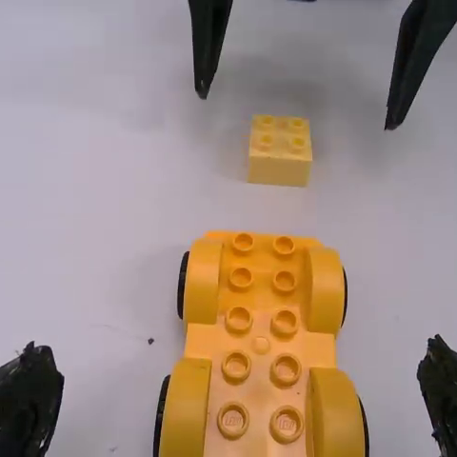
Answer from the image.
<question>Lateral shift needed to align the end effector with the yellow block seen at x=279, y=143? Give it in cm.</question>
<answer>right 2.3</answer>
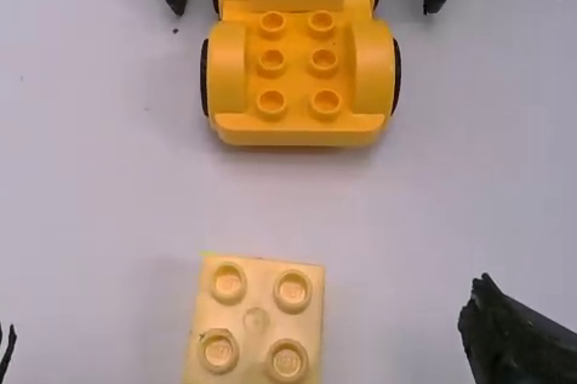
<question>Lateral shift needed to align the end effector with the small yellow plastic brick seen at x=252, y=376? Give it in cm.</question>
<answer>right 0.6</answer>
